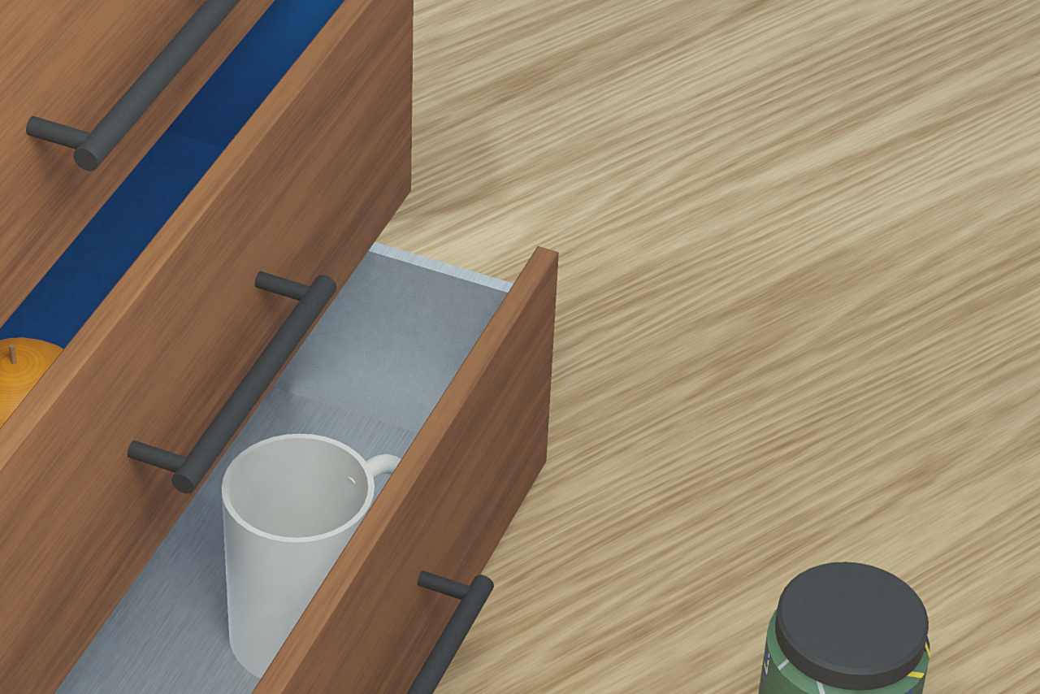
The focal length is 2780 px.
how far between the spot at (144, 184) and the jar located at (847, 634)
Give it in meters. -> 0.44
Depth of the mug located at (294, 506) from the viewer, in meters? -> 1.44
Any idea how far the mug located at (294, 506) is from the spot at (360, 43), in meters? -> 0.26
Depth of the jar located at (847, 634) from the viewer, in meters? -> 1.30
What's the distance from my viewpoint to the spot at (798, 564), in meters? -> 1.52
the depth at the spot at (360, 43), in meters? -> 1.33
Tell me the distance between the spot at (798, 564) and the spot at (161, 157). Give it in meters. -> 0.41
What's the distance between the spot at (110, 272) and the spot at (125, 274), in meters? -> 0.24
